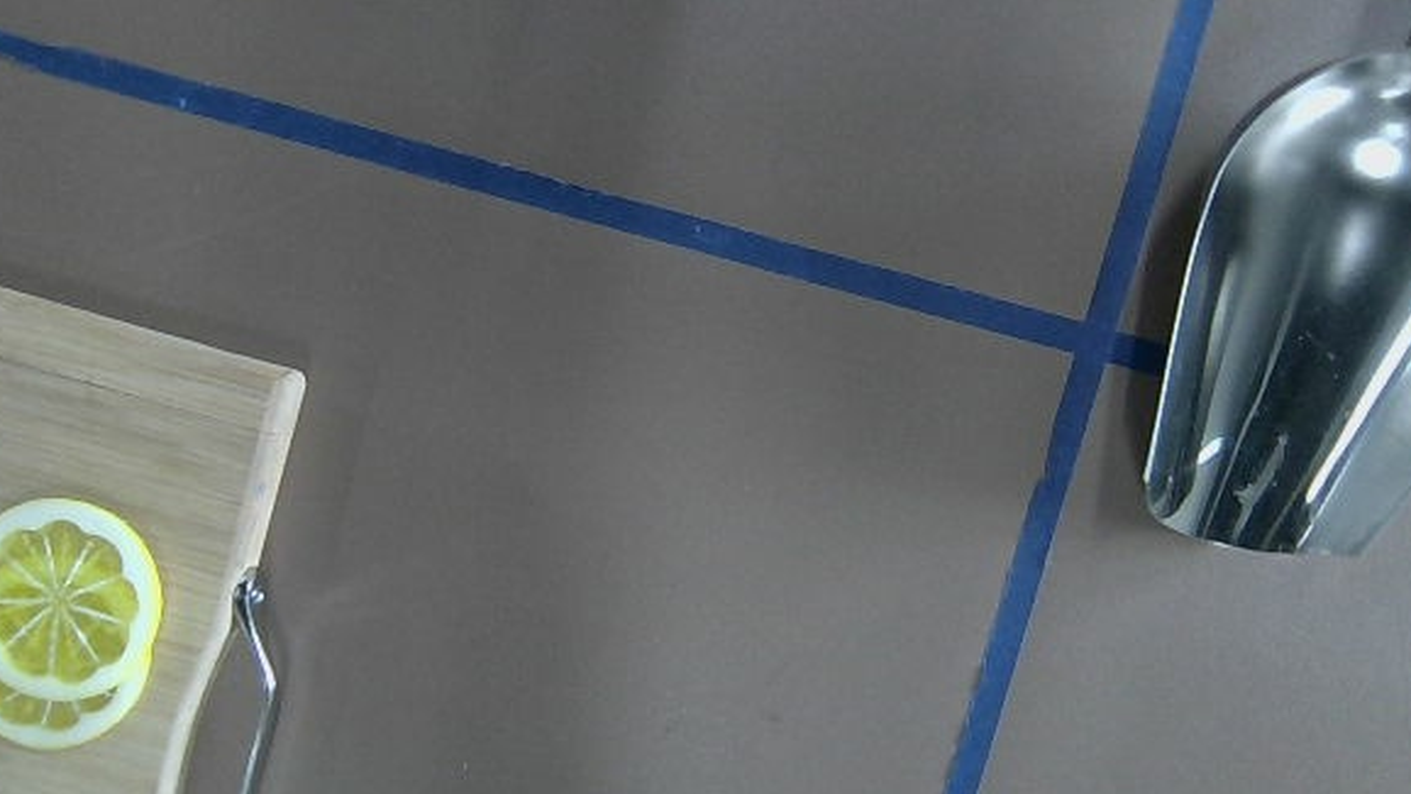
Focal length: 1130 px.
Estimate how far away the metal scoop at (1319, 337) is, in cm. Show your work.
Physical size ≈ 14.3 cm
Edge pixels: (1275, 551), (1378, 54)
Apparent size = sqrt((1378 - 1275)^2 + (551 - 54)^2) = 508 px
Depth = focal length * physical size / apparent size = 1130 * 14.3 / 508 = 31.8 cm
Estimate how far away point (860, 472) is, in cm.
35.1
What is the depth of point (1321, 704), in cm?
35.3
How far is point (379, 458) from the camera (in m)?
0.352
